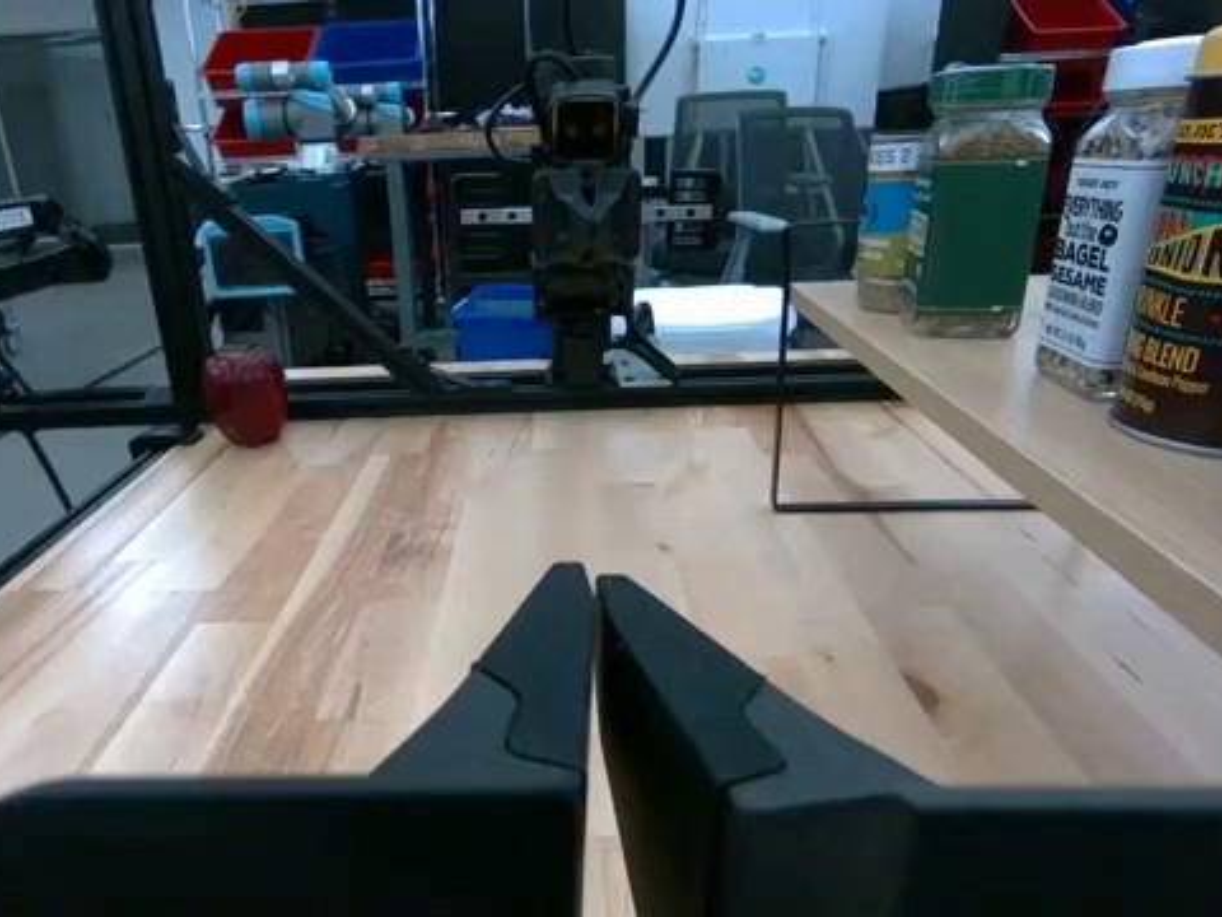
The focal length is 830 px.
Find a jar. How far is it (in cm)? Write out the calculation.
Position in the image: (983, 154)
Edge pixels: (958, 335), (998, 65)
Size in pixels = √((998 - 958)² + (335 - 65)²) = 273 px
Real size ≈ 10.6 cm
Distance = focal length · real size / size in pixels = 830 · 10.6 / 273 = 32.2 cm
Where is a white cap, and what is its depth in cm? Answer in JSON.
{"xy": [1154, 64], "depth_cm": 24.3}
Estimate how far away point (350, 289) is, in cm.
257.7
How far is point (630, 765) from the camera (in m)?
0.08
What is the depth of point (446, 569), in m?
0.49
